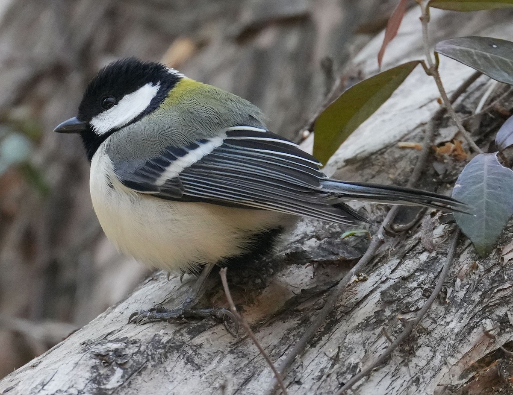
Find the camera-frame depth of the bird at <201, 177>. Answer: 24.1cm
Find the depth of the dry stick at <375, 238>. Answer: 24.9cm
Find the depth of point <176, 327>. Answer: 23.2cm
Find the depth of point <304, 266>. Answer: 25.3cm
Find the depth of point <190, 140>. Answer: 24.9cm
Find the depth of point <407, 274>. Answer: 23.4cm
